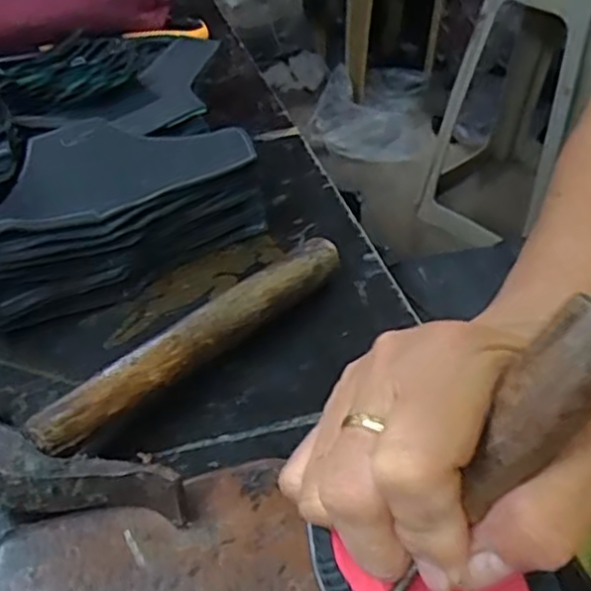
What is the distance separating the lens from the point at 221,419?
0.292 meters

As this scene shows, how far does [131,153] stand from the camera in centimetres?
36.1

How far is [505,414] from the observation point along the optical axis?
0.190 meters

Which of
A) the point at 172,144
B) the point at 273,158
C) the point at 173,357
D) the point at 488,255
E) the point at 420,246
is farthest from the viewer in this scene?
the point at 420,246

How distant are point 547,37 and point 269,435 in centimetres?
142.8

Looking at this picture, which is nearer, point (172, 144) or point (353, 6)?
point (172, 144)

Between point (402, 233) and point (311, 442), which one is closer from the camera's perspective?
point (311, 442)

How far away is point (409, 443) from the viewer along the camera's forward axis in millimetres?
178

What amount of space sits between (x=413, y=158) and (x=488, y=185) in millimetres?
197

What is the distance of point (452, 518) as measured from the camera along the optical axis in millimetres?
182

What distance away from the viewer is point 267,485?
247 mm

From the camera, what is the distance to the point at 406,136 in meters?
1.810

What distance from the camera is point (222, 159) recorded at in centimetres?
35.4

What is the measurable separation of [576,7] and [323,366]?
104.3cm

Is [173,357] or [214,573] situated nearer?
[214,573]

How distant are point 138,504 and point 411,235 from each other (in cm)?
133.2

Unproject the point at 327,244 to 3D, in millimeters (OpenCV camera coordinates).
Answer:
(15, -25, 341)

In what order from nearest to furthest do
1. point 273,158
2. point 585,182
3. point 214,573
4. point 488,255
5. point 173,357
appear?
point 214,573 → point 173,357 → point 585,182 → point 273,158 → point 488,255

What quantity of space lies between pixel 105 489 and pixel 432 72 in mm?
1787

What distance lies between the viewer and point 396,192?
159.6 cm

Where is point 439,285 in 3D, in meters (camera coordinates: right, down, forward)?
(0.139, -0.010, 0.690)

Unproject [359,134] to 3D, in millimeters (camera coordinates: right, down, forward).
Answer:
(158, -401, 1773)

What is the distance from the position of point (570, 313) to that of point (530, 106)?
5.001 ft
